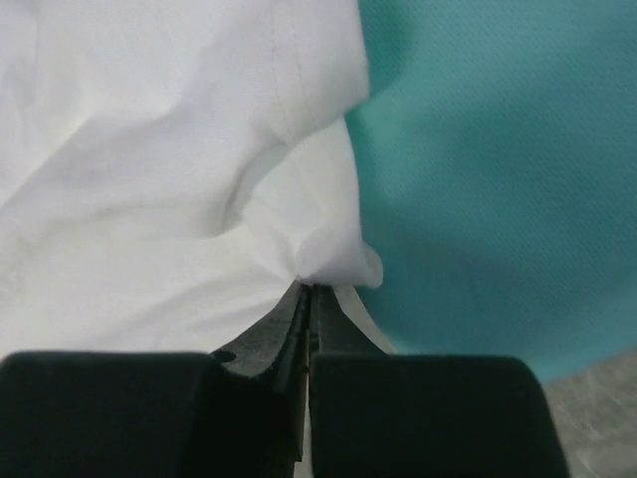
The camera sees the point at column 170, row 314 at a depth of 18.5 cm.
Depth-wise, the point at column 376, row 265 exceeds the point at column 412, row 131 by 2.2 cm.
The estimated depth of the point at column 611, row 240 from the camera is 10.9 cm.
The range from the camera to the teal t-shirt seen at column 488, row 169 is 11.2 cm.
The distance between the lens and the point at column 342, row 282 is 13.8 cm.
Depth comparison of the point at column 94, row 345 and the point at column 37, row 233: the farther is the point at column 94, row 345.
